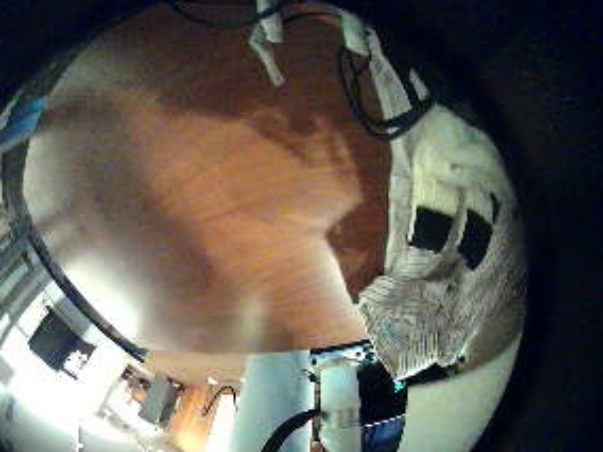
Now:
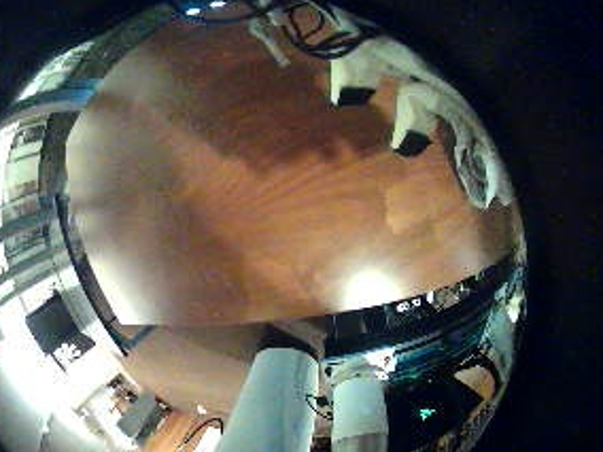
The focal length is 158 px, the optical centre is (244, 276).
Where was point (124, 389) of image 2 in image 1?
[136, 378]
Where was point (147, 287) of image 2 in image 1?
[165, 333]
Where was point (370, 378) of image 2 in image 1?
[346, 366]
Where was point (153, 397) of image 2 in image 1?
[165, 378]
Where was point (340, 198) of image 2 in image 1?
[320, 299]
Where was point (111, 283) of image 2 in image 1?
[124, 325]
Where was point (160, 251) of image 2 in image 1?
[174, 317]
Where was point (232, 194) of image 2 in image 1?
[233, 294]
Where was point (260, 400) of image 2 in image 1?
[264, 370]
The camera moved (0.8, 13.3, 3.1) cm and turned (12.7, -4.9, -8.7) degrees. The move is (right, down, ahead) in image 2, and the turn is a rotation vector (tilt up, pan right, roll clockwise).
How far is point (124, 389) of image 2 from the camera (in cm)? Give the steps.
Match in image 1: (136, 378)
Lens distortion: too large to triangulate
Estimated depth ≈ 482.3 cm
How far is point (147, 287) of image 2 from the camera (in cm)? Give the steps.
Match in image 1: (165, 333)
Lens distortion: too large to triangulate
Estimated depth ≈ 23.5 cm
